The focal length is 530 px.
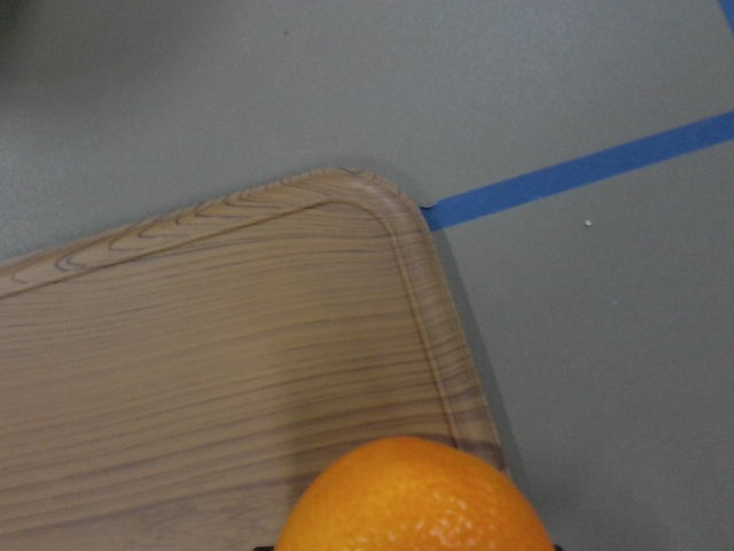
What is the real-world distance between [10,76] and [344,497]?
19.1 centimetres

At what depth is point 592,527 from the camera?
0.17 m

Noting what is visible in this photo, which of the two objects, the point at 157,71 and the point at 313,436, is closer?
the point at 313,436

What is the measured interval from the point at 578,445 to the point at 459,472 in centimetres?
6.3

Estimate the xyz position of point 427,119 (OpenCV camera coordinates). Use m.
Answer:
(0.021, -0.057, 0.191)

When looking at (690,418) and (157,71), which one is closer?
(690,418)

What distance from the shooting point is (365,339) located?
16.9cm

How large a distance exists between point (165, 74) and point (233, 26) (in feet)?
0.10

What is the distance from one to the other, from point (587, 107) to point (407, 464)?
141mm

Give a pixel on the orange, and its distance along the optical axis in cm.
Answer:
[413, 501], 12.2 cm

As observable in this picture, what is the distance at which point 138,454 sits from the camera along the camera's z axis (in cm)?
16.2

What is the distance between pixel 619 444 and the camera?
6.74 inches

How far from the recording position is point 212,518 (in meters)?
0.16

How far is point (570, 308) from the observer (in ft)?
0.59

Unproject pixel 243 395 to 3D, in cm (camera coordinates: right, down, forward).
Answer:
(-3.8, 3.6, 16.5)

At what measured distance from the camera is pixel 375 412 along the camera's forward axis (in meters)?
0.17

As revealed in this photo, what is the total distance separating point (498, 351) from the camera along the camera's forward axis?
176mm

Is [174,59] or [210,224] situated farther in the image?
[174,59]
